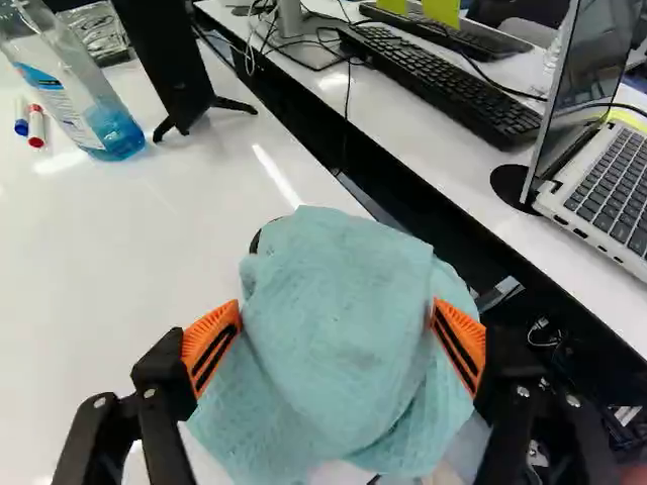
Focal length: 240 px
- Find the real distance, not the image one, between the surface at (566, 295) and the keyboard @ (445, 80).
- around 0.361 m
- Note to self: check how much farther the keyboard @ (445, 80) is from the camera than the surface at (566, 295).
- around 0.162 m
- Now determine: the surface at (599, 188) or the surface at (68, 366), which is farther from the camera?
- the surface at (599, 188)
- For the log: distance between the surface at (599, 188) and the surface at (107, 332)?
- around 0.531 m
